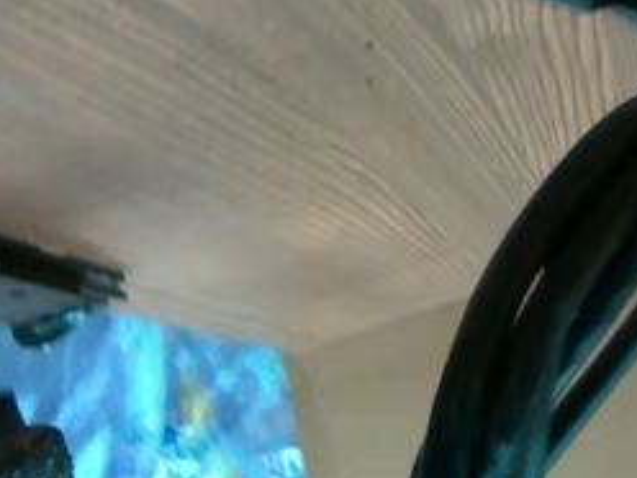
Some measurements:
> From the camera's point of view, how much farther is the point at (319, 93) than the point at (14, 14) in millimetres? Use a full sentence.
The offset in depth of the point at (319, 93) relative to the point at (14, 14) is 99 mm.
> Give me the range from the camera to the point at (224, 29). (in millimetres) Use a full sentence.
From where the picture was taken, the point at (224, 29) is about 373 mm away.
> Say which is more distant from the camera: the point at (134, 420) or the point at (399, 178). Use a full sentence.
Between the point at (134, 420) and the point at (399, 178), the greater distance from the camera belongs to the point at (134, 420).
